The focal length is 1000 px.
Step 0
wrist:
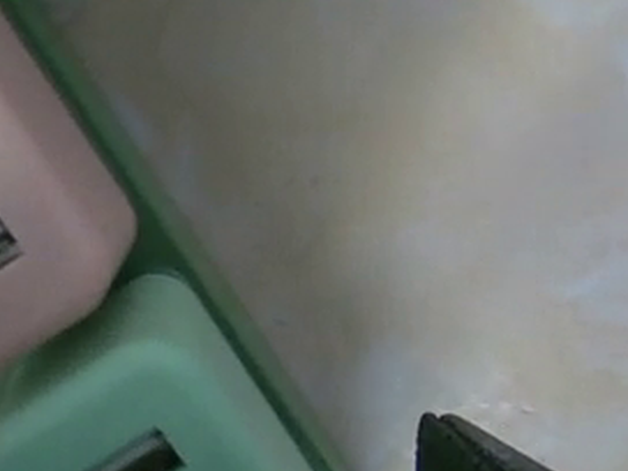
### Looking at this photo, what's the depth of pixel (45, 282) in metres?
0.095m

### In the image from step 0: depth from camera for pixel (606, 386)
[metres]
0.187m

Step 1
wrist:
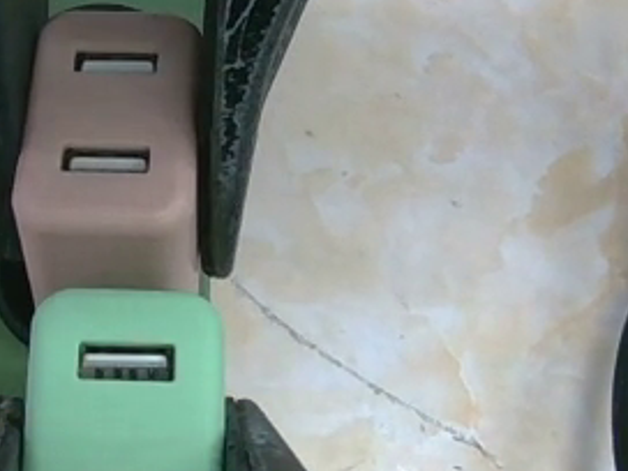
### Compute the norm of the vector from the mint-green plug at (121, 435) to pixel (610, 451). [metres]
0.135m

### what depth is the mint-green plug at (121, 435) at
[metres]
0.121m

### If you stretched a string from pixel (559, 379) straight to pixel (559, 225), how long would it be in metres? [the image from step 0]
0.028m

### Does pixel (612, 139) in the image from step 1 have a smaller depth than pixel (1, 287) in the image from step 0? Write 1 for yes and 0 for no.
0

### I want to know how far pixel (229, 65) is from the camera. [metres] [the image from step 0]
0.170m

